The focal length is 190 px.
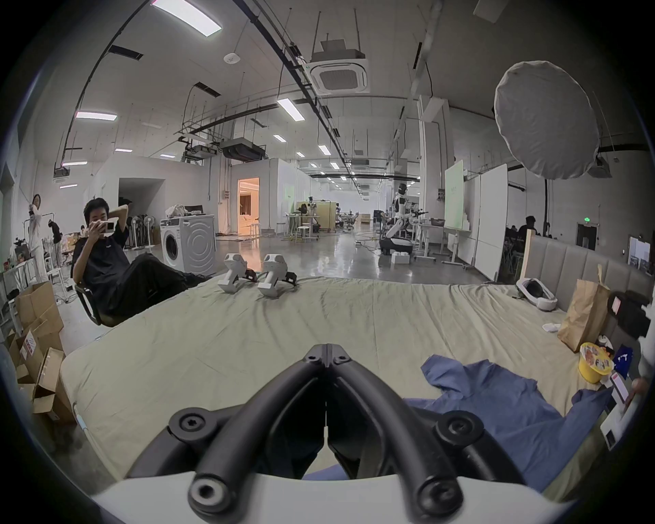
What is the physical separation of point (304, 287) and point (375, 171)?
7.32 metres

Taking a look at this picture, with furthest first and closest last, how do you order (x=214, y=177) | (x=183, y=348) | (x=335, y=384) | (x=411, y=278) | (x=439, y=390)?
(x=214, y=177) > (x=411, y=278) > (x=183, y=348) > (x=439, y=390) > (x=335, y=384)

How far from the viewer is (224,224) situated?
6.82 metres

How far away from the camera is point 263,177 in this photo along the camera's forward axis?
21.821ft

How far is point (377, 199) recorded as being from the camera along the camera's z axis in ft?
22.34

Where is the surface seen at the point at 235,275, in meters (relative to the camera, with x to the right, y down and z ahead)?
(-0.450, 0.063, 0.885)

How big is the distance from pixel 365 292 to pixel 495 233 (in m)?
2.78

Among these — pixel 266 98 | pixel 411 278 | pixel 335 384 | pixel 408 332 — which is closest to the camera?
pixel 335 384

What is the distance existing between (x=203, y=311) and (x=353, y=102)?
7.22 metres

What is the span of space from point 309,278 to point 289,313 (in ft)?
1.30

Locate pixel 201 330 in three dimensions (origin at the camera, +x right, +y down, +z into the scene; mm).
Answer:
(-398, 213, 503)

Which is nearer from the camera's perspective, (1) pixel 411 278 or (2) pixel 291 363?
(2) pixel 291 363

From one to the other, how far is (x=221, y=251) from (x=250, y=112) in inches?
149.65

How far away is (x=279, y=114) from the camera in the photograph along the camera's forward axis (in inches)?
204.04

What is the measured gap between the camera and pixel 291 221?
688.9 cm

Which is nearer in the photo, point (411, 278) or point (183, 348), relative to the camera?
point (183, 348)

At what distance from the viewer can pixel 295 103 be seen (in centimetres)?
358.9

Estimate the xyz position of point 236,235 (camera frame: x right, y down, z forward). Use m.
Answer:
(-3.349, -1.001, 6.583)

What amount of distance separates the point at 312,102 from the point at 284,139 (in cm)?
330.1

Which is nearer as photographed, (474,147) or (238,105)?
(238,105)

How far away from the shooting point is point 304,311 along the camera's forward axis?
68.3cm

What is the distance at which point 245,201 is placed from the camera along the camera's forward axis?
7074 mm

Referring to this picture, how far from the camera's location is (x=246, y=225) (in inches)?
280.94
